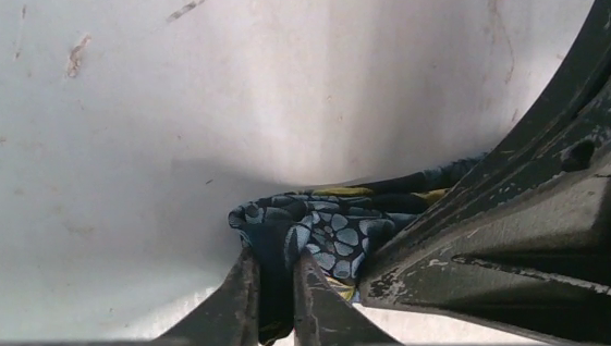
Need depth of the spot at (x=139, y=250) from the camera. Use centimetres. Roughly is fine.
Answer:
Around 13 centimetres.
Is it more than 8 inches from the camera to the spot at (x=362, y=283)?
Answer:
no
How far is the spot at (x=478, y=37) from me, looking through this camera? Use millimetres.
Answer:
189 millimetres or so.
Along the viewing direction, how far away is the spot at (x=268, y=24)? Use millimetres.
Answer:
141 millimetres or so.
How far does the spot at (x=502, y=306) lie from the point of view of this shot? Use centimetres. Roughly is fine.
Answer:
It's 15 centimetres away.
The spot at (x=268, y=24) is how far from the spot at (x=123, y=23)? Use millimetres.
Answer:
About 42 millimetres, straight-line.
